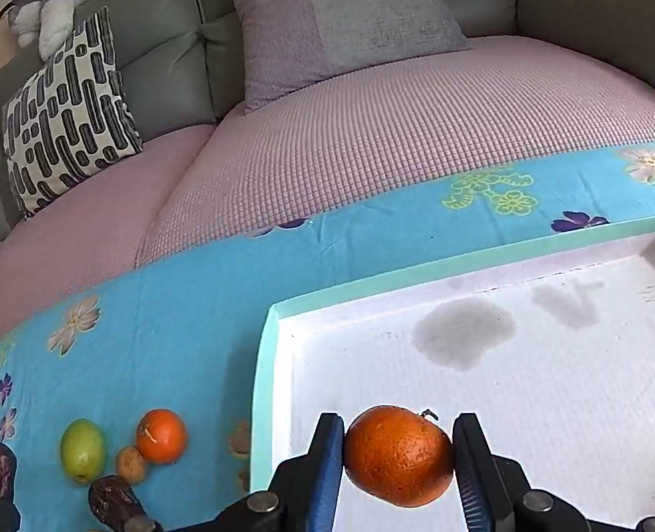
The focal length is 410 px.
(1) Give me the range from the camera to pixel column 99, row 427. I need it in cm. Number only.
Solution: 27.3
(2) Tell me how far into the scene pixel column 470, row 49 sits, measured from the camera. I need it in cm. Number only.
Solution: 61.6
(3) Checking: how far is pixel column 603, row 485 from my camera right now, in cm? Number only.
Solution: 13.6
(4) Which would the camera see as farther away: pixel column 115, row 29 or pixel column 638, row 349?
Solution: pixel column 115, row 29
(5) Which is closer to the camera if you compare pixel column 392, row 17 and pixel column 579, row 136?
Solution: pixel column 579, row 136
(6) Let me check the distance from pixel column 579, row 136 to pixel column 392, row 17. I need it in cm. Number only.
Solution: 41.3
